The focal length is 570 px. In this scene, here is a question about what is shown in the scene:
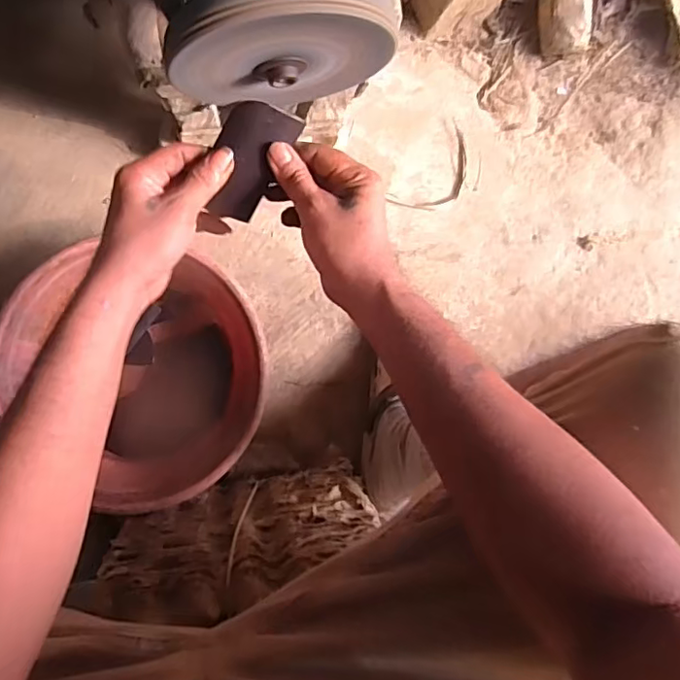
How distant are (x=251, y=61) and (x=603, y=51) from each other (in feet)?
2.494

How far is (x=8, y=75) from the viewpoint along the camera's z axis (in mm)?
675

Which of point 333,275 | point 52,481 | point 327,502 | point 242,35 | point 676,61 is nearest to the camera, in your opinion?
point 242,35

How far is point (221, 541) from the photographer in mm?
611

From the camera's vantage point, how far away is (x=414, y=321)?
37.2cm

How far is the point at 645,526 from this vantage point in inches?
12.45

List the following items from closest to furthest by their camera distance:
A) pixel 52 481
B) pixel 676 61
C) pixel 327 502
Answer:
pixel 52 481
pixel 327 502
pixel 676 61

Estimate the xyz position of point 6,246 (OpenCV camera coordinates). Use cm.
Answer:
(-44.5, -12.5, 70.0)

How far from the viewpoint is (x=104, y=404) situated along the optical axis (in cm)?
37.4

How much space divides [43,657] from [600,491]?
0.360m

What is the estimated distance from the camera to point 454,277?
85.4 cm

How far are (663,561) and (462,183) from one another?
24.79 inches

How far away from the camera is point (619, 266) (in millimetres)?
909

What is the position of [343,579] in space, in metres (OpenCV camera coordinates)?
(-0.002, 0.162, 0.428)

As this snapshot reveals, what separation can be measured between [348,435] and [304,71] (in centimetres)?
55.3

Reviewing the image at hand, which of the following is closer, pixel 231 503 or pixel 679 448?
pixel 679 448

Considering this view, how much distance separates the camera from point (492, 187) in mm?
855

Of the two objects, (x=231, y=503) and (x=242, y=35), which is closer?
(x=242, y=35)

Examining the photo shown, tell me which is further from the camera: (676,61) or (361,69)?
(676,61)

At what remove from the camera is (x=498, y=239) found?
86.4 centimetres

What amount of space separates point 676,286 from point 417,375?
0.729 m

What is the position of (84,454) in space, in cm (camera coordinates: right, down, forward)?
(-16.4, 7.1, 35.8)

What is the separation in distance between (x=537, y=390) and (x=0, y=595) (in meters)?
0.354
